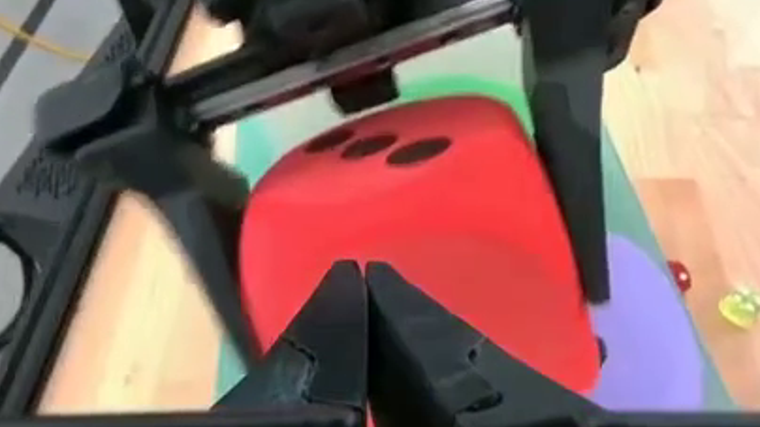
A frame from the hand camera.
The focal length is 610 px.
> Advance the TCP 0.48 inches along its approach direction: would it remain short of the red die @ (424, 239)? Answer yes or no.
Yes
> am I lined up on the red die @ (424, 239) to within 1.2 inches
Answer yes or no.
Yes
